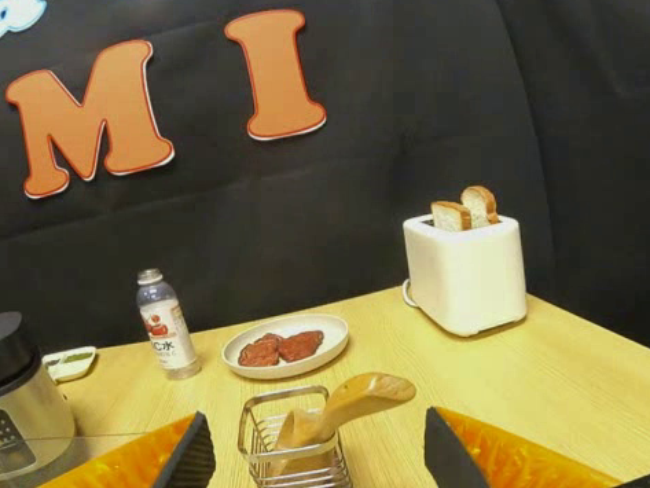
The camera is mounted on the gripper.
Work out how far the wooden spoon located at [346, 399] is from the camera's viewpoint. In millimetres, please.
259
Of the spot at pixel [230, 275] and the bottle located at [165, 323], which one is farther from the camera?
spot at pixel [230, 275]
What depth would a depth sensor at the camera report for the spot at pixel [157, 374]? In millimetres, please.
651
